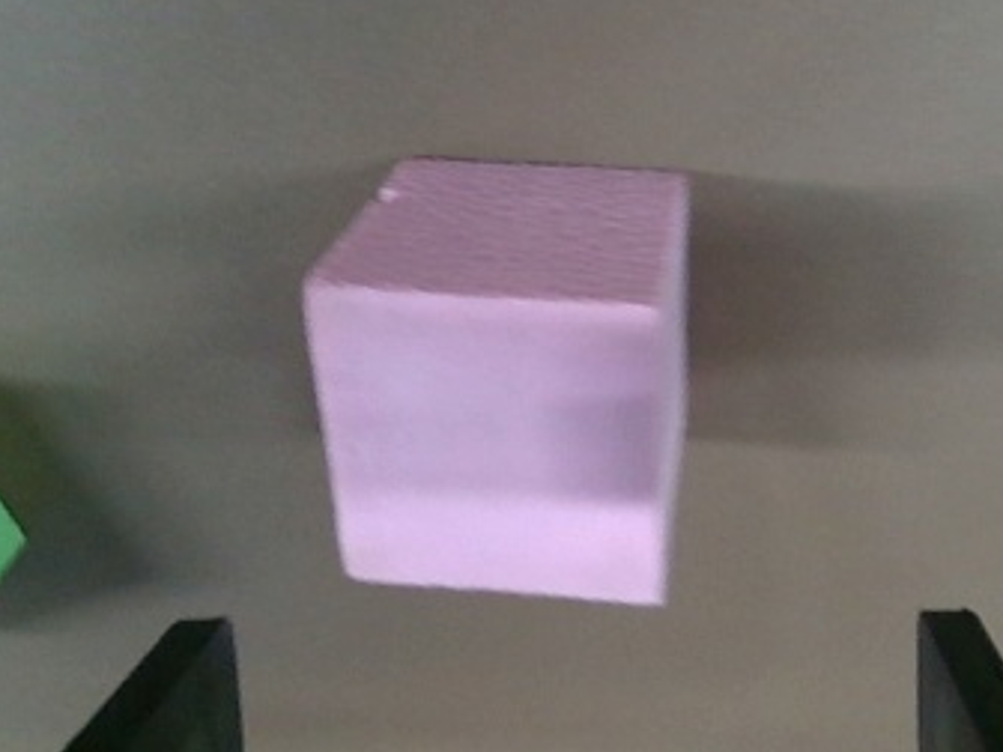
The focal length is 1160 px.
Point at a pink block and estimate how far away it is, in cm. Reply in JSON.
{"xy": [494, 314], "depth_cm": 18.9}
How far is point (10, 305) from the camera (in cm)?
27.0
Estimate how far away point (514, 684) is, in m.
0.30
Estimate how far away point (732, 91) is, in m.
0.23
